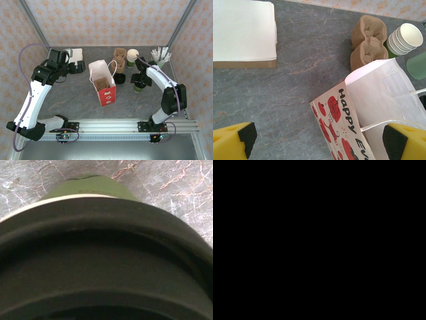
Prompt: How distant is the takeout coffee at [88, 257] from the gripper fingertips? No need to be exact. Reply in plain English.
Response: The Euclidean distance from the gripper fingertips to the takeout coffee at [88, 257] is 2 in.

